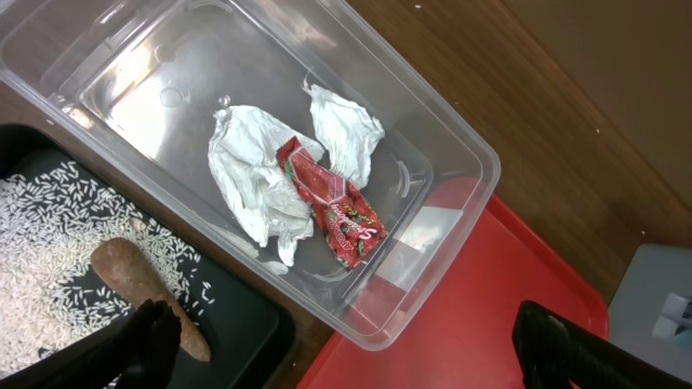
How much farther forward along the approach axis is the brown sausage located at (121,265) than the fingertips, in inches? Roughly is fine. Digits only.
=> 6
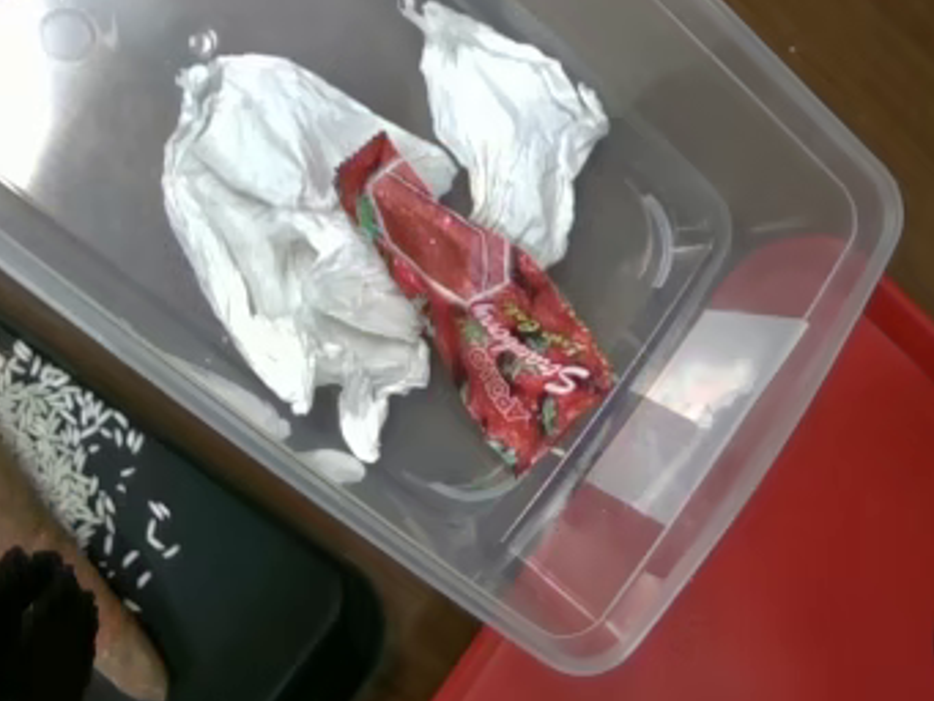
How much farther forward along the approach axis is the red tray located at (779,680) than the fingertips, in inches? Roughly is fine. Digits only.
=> 8
